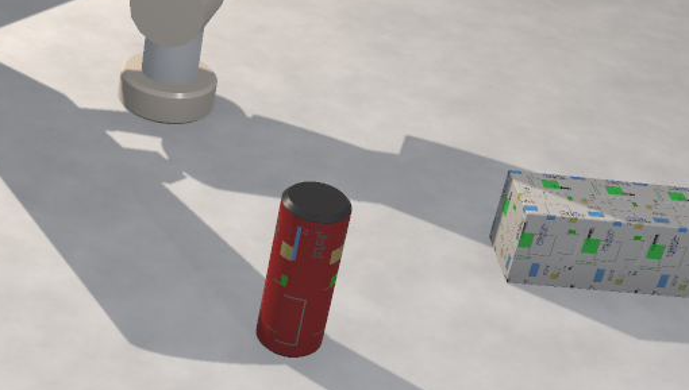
(1) How far back is the box @ (622,236) relative to the can @ (303,269), as seen by the camera?
Solution: ~0.6ft
(2) does the camera sit more than 6ft from the spot at pixel (437,243)
(yes/no)
Solution: no
(3) what depth is the spot at pixel (203,127) at
Solution: ~4.3ft
(4) If I drew a straight line from the spot at pixel (285,200) to the can @ (303,269), how long would it be?
Solution: ~0.2ft
(5) Does the spot at pixel (234,8) appear closer to the camera than the spot at pixel (276,284) in this picture? (yes/no)
Solution: no
